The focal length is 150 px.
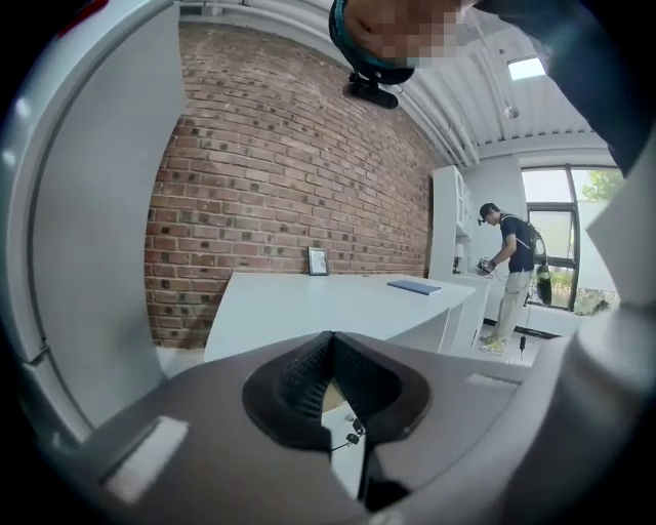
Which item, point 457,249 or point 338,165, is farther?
point 457,249

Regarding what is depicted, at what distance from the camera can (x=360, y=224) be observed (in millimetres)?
995

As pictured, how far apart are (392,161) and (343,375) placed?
4.769 ft

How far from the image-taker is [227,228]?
23.39 inches

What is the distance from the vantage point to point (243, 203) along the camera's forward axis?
2.033 feet

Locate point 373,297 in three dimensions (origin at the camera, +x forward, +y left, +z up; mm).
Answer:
(485, -134, -131)

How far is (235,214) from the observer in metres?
0.606

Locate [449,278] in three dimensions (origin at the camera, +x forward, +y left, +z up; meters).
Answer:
(1.315, -1.157, -0.207)

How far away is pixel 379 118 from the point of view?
3.390 feet

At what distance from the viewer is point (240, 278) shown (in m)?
0.544

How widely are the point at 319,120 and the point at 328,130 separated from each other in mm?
86

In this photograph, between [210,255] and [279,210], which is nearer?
[210,255]

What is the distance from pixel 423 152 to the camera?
4.747 feet

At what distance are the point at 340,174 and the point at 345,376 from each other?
0.982m

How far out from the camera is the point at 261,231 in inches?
26.71

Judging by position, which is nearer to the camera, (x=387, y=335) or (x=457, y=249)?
(x=387, y=335)

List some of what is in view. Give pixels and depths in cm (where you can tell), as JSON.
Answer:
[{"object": "desk", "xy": [337, 300], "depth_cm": 42.7}, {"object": "person", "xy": [510, 276]}]

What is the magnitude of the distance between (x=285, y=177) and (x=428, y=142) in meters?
2.027
